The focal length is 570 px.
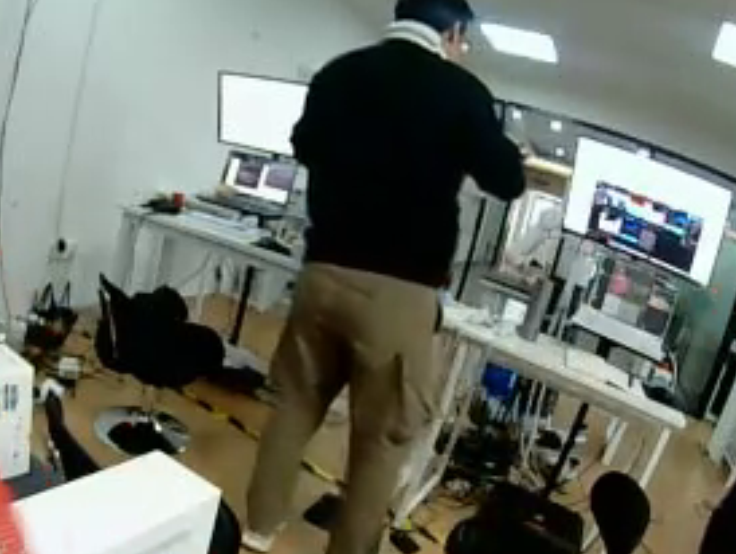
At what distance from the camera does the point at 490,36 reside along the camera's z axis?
4.44 metres

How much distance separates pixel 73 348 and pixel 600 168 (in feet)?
8.12

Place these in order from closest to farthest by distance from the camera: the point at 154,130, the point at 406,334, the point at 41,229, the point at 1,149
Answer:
the point at 406,334 < the point at 1,149 < the point at 41,229 < the point at 154,130

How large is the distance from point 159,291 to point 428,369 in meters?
1.07

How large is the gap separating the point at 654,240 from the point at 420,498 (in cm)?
129.4

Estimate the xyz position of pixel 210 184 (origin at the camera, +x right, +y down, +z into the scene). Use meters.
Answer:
(-1.061, -0.655, 3.786)

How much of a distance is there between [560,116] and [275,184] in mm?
3927

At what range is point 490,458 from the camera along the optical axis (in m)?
2.60

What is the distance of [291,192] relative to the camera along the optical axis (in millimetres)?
2565

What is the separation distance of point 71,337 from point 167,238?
2.386 ft

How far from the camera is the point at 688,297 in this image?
16.934 feet

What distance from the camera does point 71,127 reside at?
2.64 metres

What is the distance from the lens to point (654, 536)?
7.717 feet

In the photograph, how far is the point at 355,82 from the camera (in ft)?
4.20

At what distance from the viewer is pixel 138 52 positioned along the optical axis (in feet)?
9.60

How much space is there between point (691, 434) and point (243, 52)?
476.2 centimetres

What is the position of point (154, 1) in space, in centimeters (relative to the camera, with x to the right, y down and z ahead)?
(-114.0, -167.5, 291.2)

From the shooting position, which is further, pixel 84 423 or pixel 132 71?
pixel 132 71

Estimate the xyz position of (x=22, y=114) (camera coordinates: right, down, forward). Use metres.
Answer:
(-1.634, -0.868, 2.346)

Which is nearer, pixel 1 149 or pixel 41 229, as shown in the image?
pixel 1 149

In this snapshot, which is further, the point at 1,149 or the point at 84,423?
the point at 1,149

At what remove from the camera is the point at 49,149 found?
100.62 inches

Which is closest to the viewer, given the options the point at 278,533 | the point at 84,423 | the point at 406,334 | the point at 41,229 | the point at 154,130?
the point at 406,334
